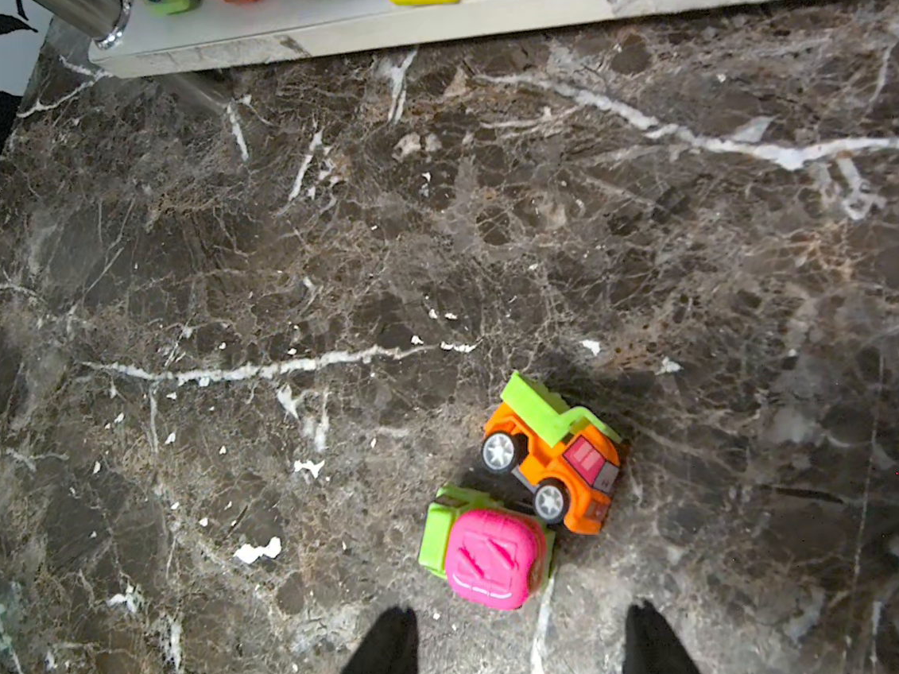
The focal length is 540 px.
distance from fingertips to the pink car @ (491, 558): 2.7 inches
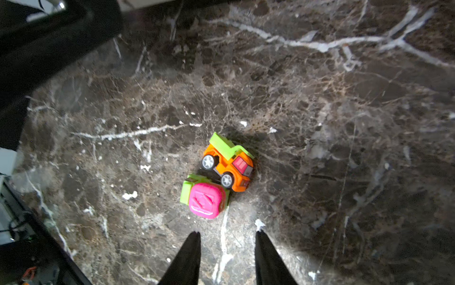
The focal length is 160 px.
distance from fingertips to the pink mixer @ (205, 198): 1.6 inches
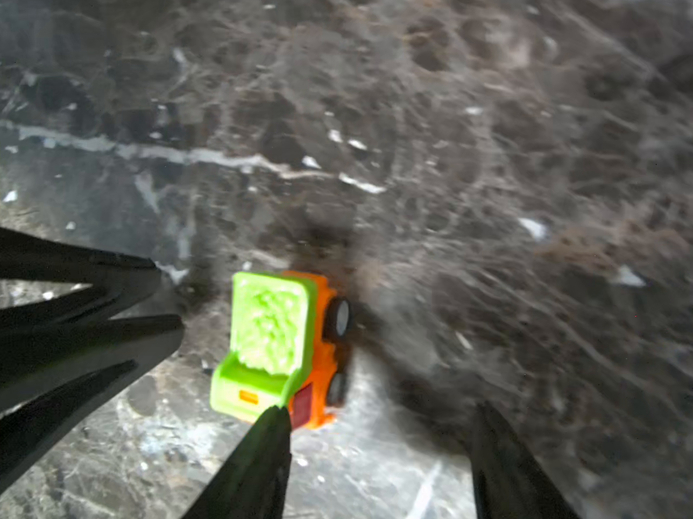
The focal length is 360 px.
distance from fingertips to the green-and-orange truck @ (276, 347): 1.3 inches
